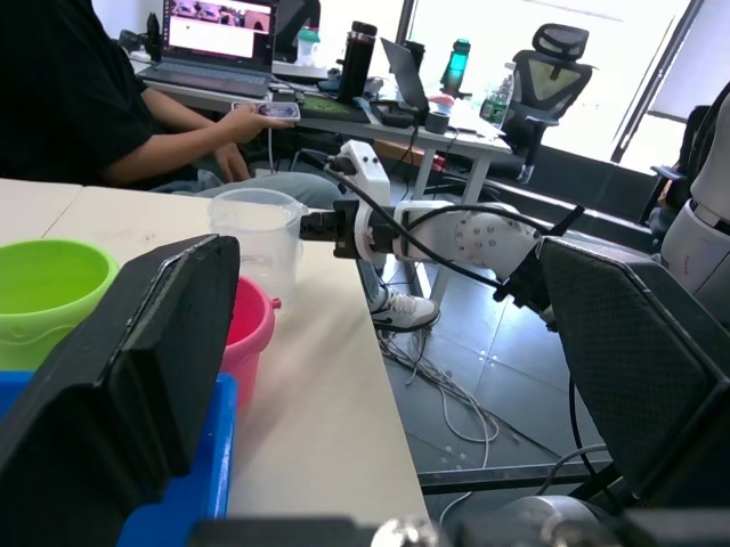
> Which is the more distant of the point at <710, 215> and the point at <194, 442>?
The point at <710, 215>.
> How much distance lies between the point at <710, 215> and the point at <215, 138>, point to point? (in millimeters)
885 mm.
> Could you estimate how far the point at <215, 138> is from the camera? (in millimeters)
953 mm.
